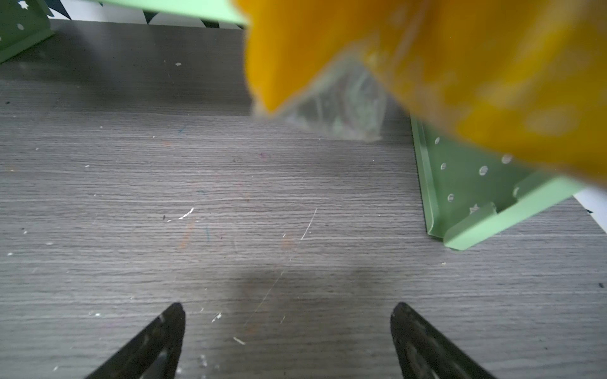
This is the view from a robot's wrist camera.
Prompt: What's the depth of the spot at (43,132) in this frame? Use inches.
Response: approx. 7.7 in

Prompt: How far from the spot at (410,204) is the spot at (62,274)? Use inches.
Response: approx. 9.7 in

Prompt: Depth reading at the spot at (62,274)? Use inches.
Response: approx. 5.2 in

